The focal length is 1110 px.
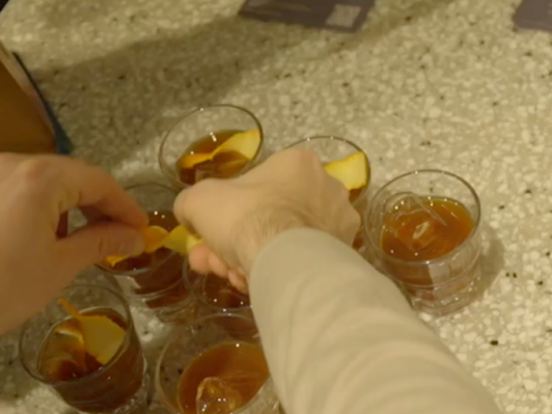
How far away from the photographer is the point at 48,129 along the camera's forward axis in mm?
1100

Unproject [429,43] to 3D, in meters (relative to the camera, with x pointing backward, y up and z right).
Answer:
(-1.11, 0.17, 0.15)

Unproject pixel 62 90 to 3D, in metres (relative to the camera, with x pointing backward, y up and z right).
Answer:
(-1.21, 0.12, -0.22)

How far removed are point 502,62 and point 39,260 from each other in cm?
47

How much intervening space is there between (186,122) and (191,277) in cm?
17

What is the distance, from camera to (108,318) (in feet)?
3.08

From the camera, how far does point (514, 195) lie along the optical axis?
3.14 feet

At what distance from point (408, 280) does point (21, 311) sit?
29 cm

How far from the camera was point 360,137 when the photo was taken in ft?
3.48

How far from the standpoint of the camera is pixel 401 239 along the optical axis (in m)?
0.91

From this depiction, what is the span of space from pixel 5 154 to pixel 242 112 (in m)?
0.21

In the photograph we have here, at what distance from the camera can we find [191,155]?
1.04 metres

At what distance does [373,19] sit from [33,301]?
0.47m

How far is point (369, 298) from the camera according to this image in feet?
2.28

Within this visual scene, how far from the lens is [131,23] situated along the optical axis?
125 cm

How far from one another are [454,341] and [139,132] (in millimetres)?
426

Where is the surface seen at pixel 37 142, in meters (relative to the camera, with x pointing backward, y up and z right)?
(-1.10, 0.06, -0.22)

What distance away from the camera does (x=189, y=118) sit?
1.05 m
